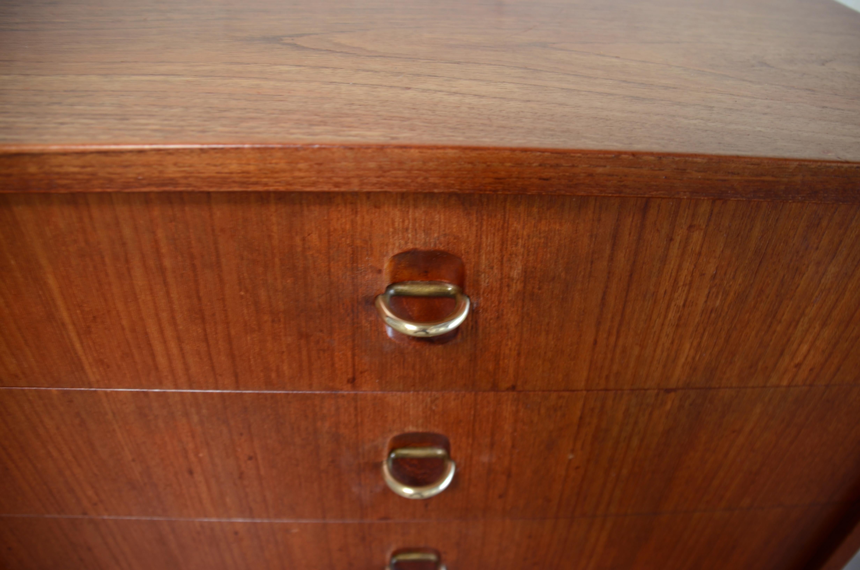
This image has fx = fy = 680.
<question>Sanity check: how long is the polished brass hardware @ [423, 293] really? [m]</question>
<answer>0.050</answer>
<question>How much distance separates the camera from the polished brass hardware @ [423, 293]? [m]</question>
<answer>0.376</answer>
